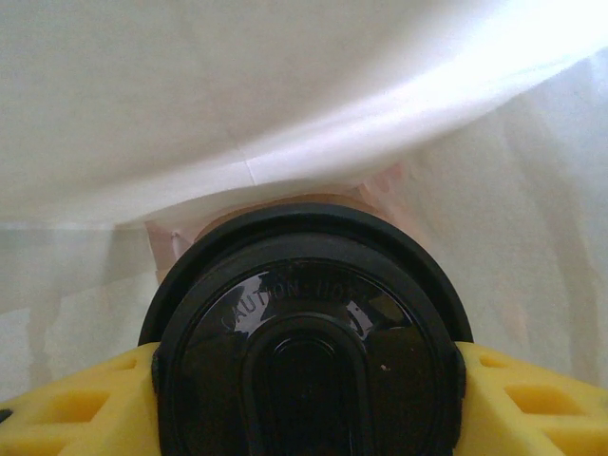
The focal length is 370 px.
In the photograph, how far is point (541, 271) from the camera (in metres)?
0.213

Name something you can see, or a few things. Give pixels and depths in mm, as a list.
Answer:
- takeout coffee (304, 352): 81 mm

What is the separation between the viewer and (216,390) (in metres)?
0.080

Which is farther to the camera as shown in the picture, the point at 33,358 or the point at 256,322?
the point at 33,358

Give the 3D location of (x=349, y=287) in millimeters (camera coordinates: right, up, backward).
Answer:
(10, -13, -82)

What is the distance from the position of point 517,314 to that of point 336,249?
0.180 m

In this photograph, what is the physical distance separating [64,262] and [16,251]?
0.029 m

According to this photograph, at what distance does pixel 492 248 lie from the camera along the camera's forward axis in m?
0.213

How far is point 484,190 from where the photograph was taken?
0.212 m

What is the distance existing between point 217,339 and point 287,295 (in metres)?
0.018

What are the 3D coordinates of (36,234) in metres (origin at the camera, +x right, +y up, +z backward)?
(-0.159, -0.004, -0.219)

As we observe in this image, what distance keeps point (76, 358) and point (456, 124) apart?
25.7 centimetres

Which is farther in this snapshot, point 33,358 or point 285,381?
point 33,358

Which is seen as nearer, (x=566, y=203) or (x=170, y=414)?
(x=170, y=414)

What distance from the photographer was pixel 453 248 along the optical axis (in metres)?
0.213

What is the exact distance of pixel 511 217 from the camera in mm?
212

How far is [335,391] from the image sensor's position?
80 millimetres

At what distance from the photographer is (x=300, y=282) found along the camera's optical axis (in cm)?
8.2
